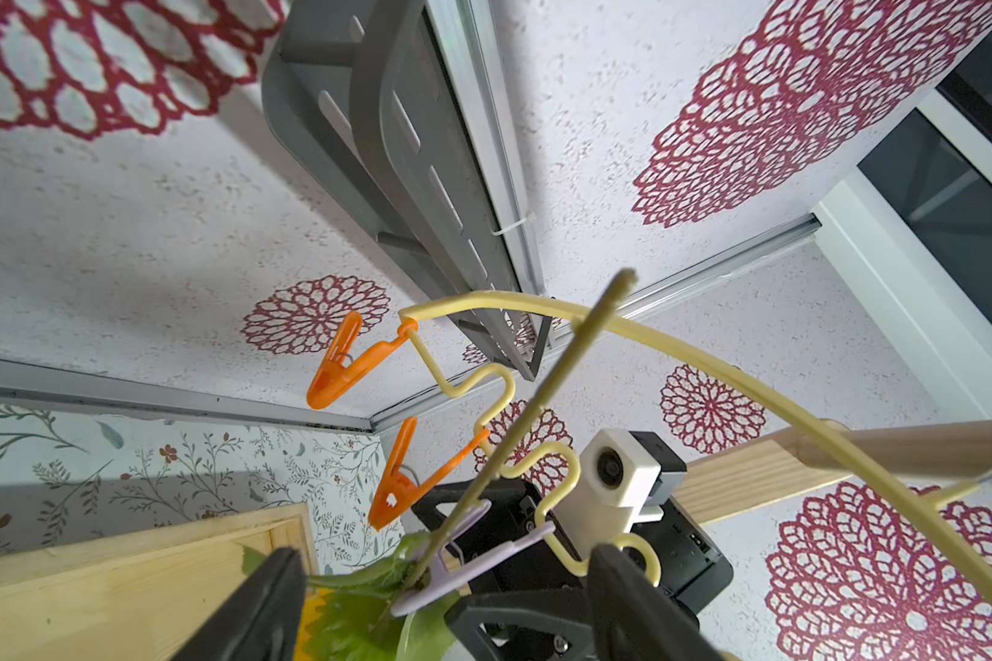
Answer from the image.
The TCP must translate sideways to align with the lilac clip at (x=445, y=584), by 0.5 cm left.
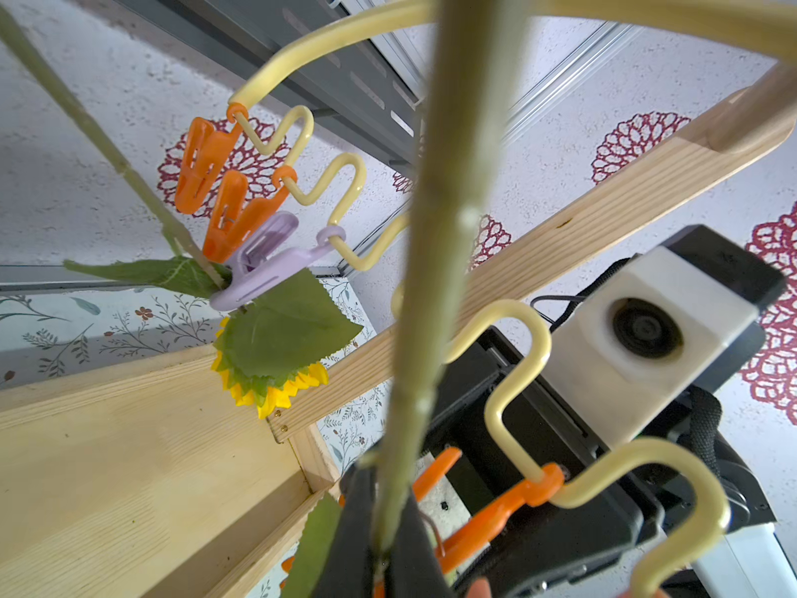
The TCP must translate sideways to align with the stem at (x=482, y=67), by 1.1 cm right.
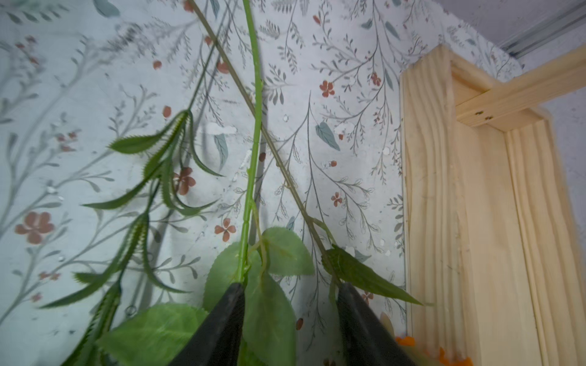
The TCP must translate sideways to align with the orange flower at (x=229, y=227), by 4.8 cm left.
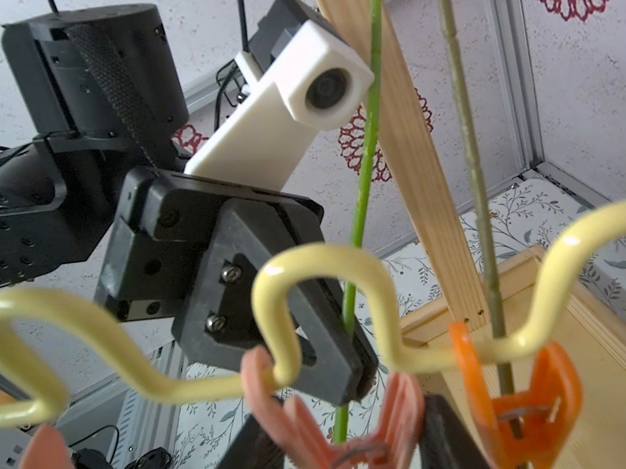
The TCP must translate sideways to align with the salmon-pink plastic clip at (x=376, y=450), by 0.5 cm right.
